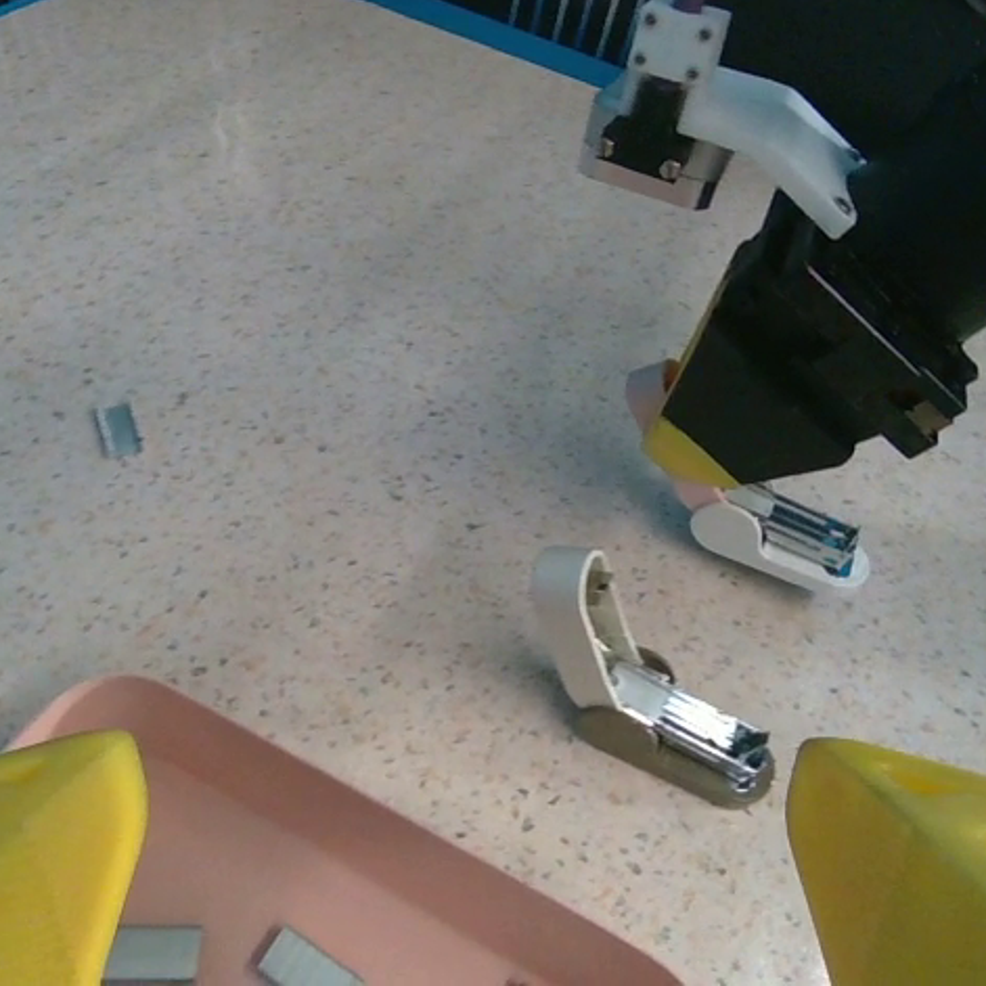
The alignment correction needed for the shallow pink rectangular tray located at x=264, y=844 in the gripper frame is 2 inches to the left and 5 inches down.
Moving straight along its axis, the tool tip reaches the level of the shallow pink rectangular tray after 4 inches.
